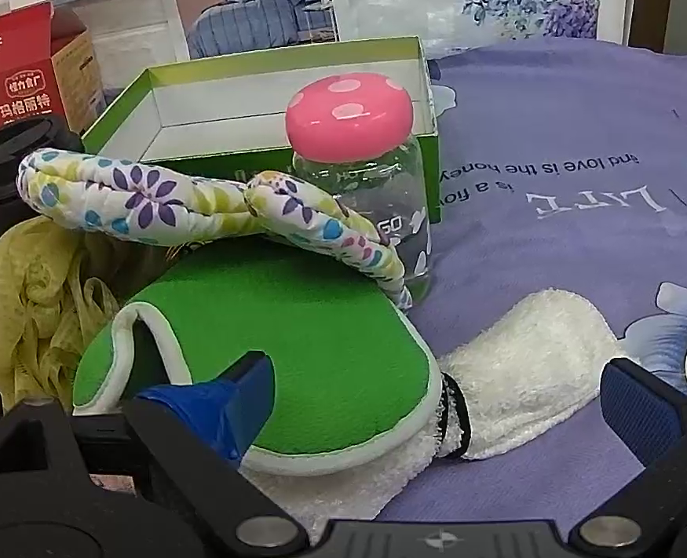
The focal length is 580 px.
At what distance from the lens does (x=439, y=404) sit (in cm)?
21.7

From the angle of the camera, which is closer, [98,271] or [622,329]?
[98,271]

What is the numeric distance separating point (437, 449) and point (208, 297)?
105 millimetres

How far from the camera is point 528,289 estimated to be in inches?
12.96

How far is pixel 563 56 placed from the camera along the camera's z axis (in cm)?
56.8

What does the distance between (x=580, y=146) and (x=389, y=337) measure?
31.9cm

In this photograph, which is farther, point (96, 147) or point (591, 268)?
point (96, 147)

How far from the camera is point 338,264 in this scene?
0.813 feet

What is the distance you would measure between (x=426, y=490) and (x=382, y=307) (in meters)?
0.08

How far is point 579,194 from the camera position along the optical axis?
0.40 m

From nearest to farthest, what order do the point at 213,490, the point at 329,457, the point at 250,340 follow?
1. the point at 213,490
2. the point at 329,457
3. the point at 250,340

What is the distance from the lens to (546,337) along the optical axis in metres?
0.23

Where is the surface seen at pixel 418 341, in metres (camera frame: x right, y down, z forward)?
(0.028, 0.024, 0.223)

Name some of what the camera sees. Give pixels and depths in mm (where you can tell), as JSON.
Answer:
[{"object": "white fluffy cloth", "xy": [537, 359], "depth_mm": 231}, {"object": "olive mesh bath pouf", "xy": [27, 311]}, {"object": "floral padded mitt", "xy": [191, 194], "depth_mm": 201}, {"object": "open green box", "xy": [254, 115], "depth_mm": 564}, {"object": "pink mushroom lid", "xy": [351, 118], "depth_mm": 267}]

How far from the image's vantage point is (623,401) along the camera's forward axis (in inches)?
4.34

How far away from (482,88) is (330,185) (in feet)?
1.07

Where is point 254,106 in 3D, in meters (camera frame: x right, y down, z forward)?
(-0.091, -0.168, 0.559)

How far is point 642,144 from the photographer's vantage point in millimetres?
441
